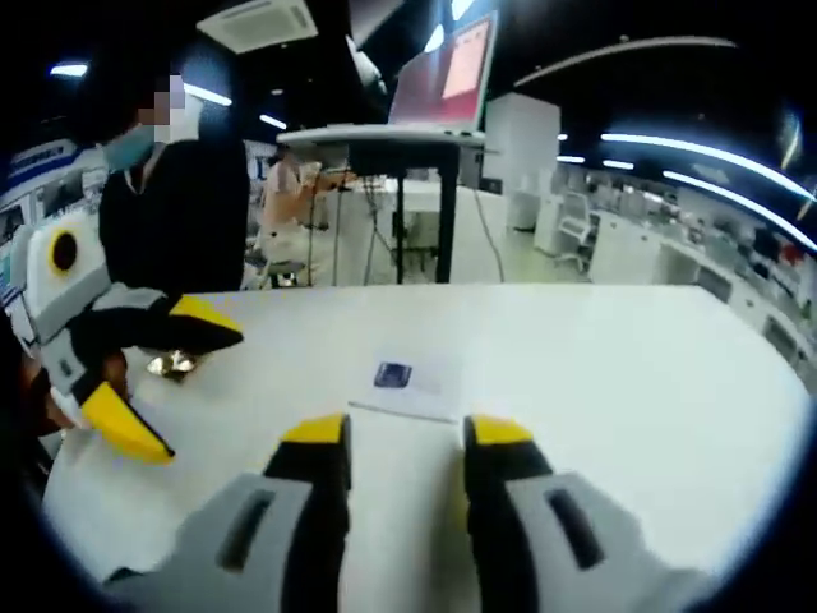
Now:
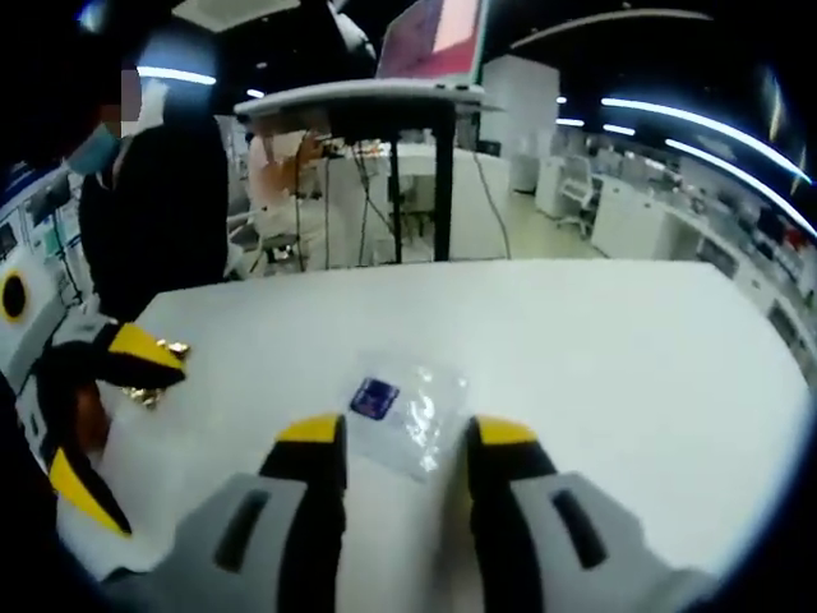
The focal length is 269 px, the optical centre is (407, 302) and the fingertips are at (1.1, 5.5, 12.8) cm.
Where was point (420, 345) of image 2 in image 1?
[424, 351]
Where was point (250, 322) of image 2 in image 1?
[274, 323]
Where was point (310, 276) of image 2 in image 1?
[329, 290]
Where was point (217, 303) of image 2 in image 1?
[240, 307]
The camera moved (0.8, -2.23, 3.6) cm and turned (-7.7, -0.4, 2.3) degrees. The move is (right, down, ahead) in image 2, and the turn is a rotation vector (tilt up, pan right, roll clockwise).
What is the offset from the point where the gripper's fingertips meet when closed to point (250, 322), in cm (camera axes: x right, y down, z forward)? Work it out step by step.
In image 1: (274, 323)
Lens distortion: large, but it mostly cancels out here
Without the rotation = (274, 323) rotated by (7.7, 0.4, -2.3) degrees = (277, 292)
Disparity in y = 292 - 322 = -30 px
Pixels from centre = 292 - 302 = -10 px
Depth = (focal length * move down - pixels from centre * move ahead) / disparity = (269 * (-2.23) - (-10) * 3.6) / (-30) = (-599.87 - (-36)) / (-30) = -563.87 / (-30) = 18.8 cm
Right of the camera: about -12.5 cm
Down from the camera: about 1.6 cm
From the fingertips = (right, down, depth) - fingertips = (-12.5, 1.6, 18.8) - (1.1, 5.5, 12.8) = (-13.6, -3.9, 6.0) cm
Between the fingers? no
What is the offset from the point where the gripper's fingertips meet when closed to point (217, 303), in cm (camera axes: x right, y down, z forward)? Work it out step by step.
In image 1: (240, 307)
Lens distortion: too large to triangulate
Estimated depth: about 21.3 cm
Right of the camera: about -18.4 cm
Down from the camera: about 0.1 cm
From the fingertips = (right, down, depth) - fingertips = (-18.4, 0.1, 21.3) - (1.1, 5.5, 12.8) = (-19.5, -5.4, 8.5) cm
Between the fingers? no
